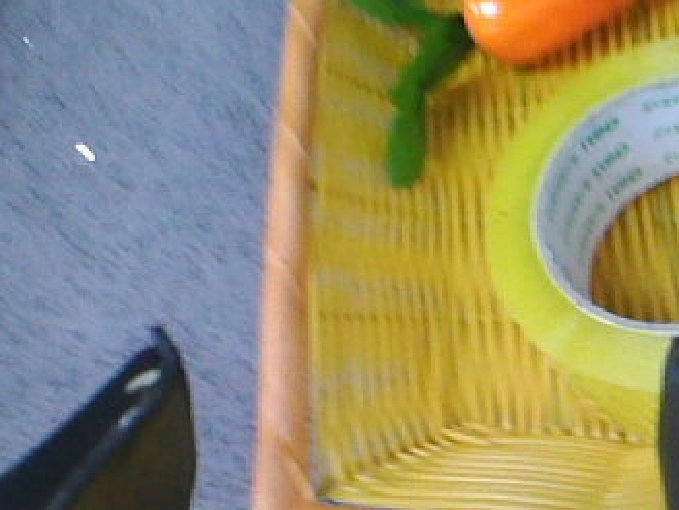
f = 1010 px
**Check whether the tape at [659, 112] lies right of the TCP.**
Yes.

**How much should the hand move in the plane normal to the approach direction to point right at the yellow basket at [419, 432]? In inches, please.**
Right 0.1 in, then down 4.5 in.

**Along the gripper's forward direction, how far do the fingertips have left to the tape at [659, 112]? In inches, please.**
7.5 in.

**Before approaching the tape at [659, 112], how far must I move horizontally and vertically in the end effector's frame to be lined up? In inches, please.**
Right 3.0 in, then down 1.2 in.

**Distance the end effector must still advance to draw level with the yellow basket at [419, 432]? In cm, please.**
15.0 cm.

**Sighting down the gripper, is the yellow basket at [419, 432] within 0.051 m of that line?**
No.

